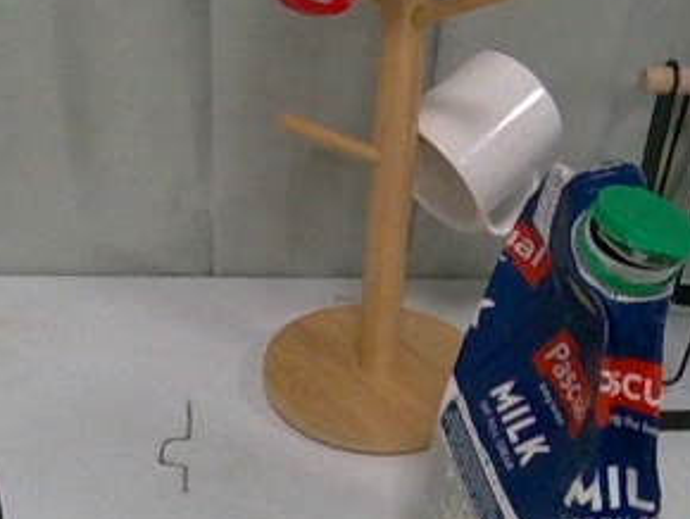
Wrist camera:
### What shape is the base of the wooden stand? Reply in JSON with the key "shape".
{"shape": "round"}

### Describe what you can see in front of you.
A wooden mug stand with a white mug hanging from it stands on a white surface, with a blue Pascual milk carton with a green cap in front of it.

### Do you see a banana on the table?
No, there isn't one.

### Tell me if the milk @ 548,484 is beyond 70 centimeters from the camera. Return a boolean.
false

